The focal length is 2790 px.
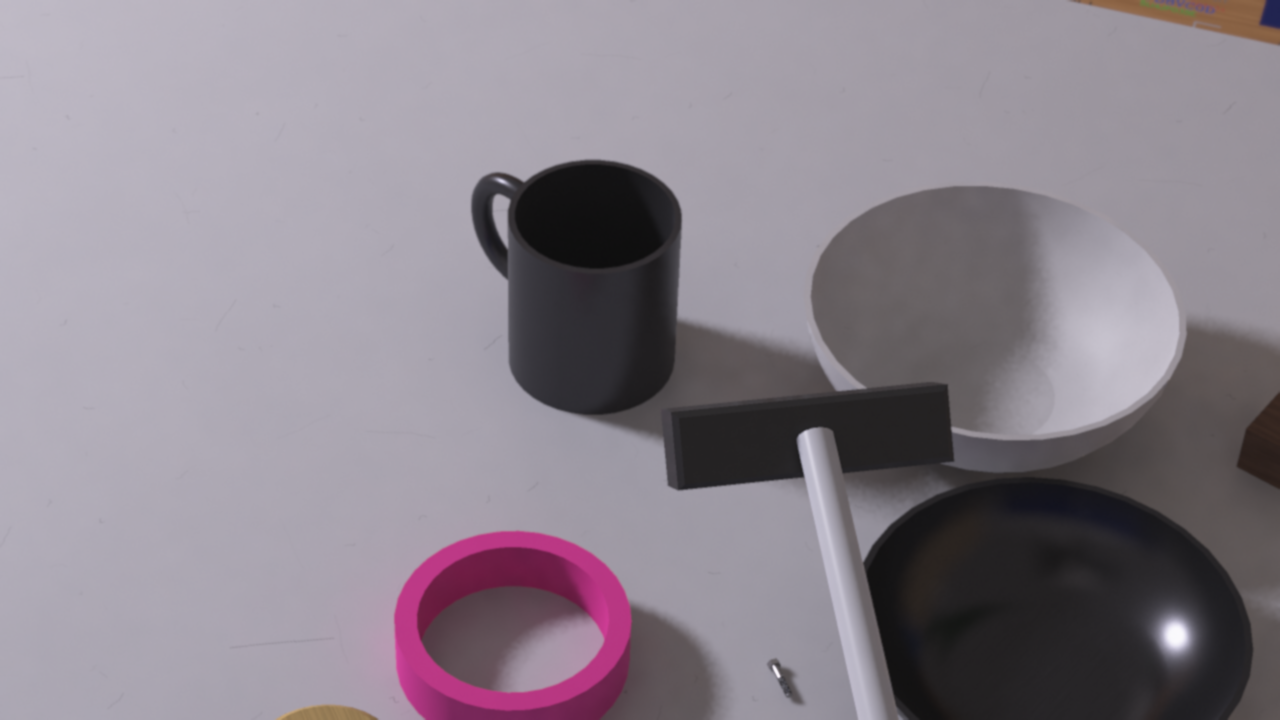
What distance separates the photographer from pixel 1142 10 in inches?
109.68

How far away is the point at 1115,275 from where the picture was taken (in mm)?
1242

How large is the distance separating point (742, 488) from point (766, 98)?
10.59 inches

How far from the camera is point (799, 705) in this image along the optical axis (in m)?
1.107

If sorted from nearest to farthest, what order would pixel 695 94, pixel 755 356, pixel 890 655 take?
1. pixel 890 655
2. pixel 755 356
3. pixel 695 94

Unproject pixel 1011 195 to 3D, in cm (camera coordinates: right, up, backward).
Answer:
(16.7, 7.4, -125.6)

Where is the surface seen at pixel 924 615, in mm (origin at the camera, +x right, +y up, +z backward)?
(115, -103, -1128)

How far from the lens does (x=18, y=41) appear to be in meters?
1.402

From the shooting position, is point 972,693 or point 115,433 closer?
point 972,693

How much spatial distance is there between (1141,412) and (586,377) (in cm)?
23.6

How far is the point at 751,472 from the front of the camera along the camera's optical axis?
0.882m

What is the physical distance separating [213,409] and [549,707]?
0.237m

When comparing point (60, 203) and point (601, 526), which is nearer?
point (601, 526)

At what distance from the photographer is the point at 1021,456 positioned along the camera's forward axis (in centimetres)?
114.9

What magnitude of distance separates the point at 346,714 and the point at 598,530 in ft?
0.862

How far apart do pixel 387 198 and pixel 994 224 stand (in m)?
0.287

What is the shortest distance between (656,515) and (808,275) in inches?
4.92

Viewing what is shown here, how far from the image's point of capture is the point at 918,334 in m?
1.257

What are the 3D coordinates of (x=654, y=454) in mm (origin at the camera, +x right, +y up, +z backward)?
(6, -41, -1205)

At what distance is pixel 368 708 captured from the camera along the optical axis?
109.9cm

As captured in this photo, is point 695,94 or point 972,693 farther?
point 695,94

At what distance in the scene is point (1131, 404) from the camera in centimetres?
120.0

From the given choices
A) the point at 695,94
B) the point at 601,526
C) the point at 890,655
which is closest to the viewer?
the point at 890,655
